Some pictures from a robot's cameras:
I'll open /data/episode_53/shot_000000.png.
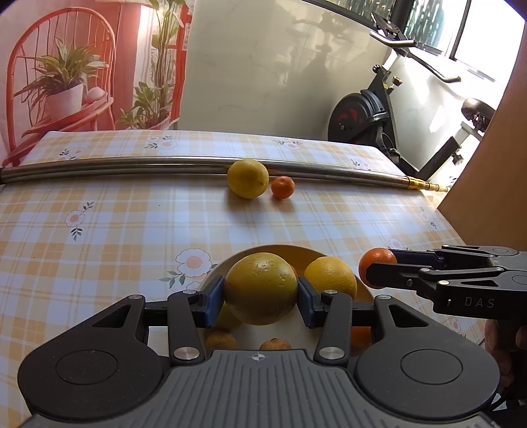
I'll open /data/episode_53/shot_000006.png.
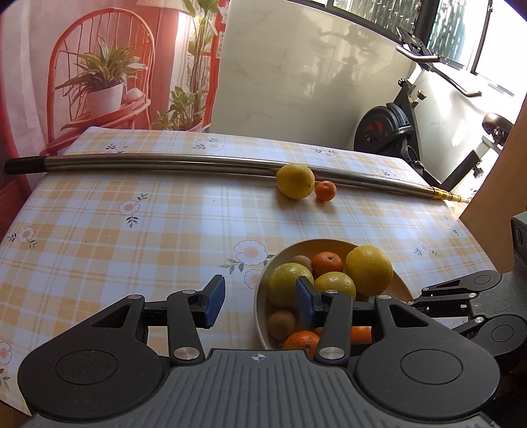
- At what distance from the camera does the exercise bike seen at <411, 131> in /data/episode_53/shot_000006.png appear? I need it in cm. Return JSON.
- {"estimate_cm": 103.1}
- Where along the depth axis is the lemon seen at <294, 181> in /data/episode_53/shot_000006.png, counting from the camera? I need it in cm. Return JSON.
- {"estimate_cm": 35.9}
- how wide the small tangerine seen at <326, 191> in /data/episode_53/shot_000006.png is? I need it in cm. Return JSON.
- {"estimate_cm": 3.7}
